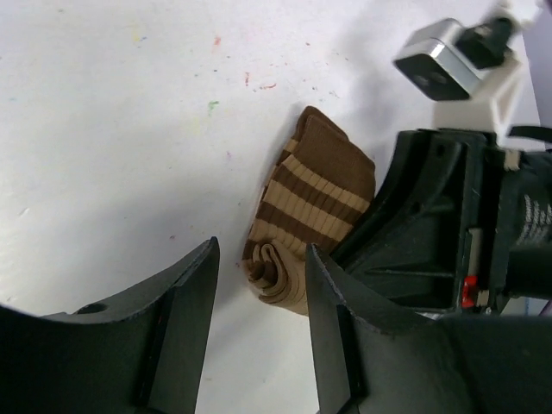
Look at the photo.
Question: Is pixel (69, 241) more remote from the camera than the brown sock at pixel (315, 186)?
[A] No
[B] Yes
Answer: A

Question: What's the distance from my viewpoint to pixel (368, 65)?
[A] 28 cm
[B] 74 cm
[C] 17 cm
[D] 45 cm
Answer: A

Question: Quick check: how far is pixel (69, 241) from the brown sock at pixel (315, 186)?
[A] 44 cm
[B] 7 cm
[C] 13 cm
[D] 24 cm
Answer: C

